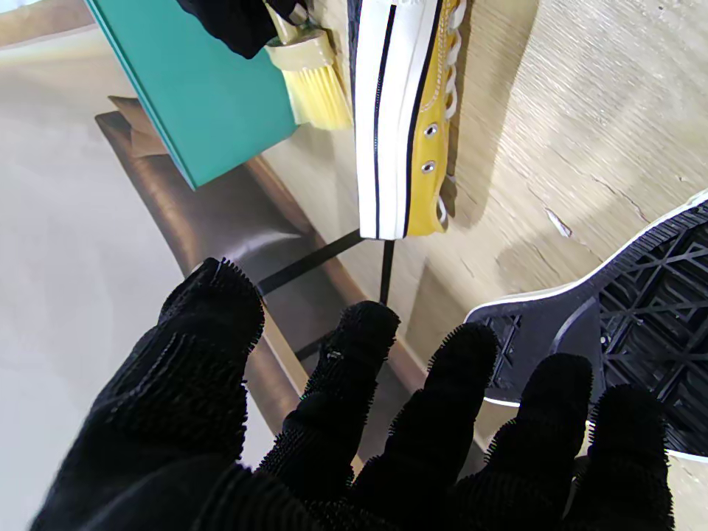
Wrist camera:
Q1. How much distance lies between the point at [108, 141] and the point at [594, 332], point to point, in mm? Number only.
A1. 710

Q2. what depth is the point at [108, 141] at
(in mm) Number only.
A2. 638

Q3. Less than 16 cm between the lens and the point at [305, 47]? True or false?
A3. False.

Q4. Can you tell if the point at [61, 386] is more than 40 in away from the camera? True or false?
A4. False.

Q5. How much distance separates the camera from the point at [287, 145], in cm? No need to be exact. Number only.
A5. 57

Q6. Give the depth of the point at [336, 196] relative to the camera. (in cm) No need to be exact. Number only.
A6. 50

